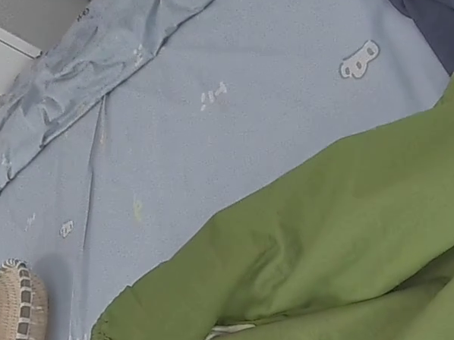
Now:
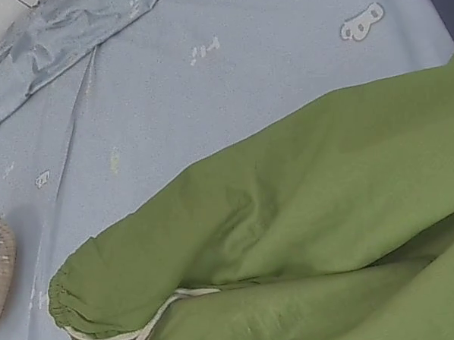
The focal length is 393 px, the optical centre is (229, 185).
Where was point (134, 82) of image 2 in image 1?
[148, 129]
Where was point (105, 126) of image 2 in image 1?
[124, 174]
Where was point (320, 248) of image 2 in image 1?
[343, 280]
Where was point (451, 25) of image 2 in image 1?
[442, 56]
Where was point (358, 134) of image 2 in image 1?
[368, 179]
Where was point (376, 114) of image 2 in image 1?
[382, 158]
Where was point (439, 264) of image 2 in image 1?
[451, 287]
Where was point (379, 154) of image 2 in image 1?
[389, 196]
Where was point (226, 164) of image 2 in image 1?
[250, 211]
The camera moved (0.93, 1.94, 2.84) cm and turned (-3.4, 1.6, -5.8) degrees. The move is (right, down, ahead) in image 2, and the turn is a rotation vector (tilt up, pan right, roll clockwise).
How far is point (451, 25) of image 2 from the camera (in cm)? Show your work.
Match in image 1: (442, 56)
Lens distortion: too large to triangulate
Depth by eye ≈ 30.3 cm
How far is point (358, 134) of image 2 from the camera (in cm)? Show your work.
Match in image 1: (368, 179)
Lens distortion: too large to triangulate
Depth by eye ≈ 22.1 cm
